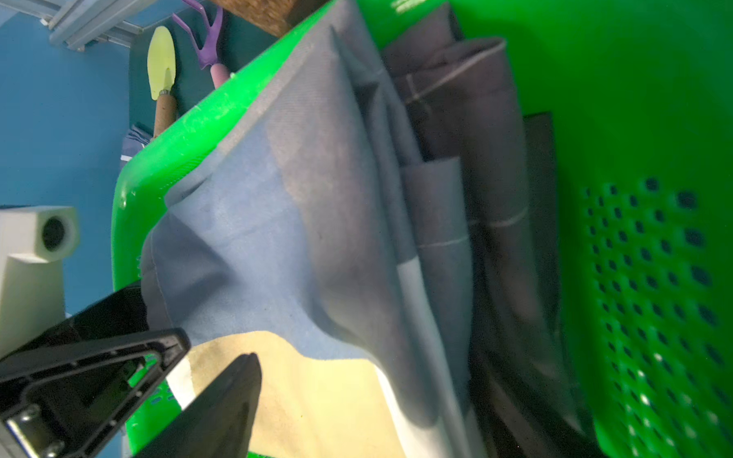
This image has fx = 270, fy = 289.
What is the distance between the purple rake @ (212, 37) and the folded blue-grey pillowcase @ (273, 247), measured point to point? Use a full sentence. The estimated distance from the folded blue-grey pillowcase @ (273, 247) to the purple rake @ (212, 37) is 12.1 inches.
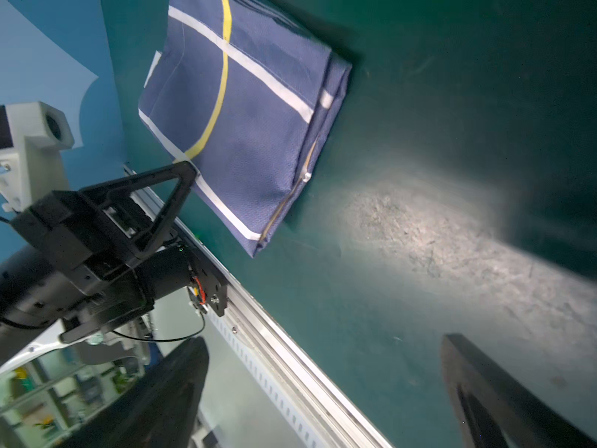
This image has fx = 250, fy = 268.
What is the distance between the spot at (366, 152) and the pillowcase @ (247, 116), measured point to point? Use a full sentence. The estimated distance from the pillowcase @ (247, 116) to the spot at (366, 152) is 4.0 inches.
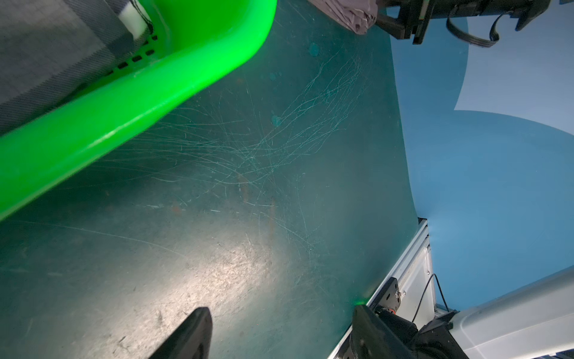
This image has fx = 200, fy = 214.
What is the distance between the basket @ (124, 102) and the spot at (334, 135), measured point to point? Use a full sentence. The estimated distance from the spot at (334, 135) to the basket @ (124, 102) is 10.0 inches.
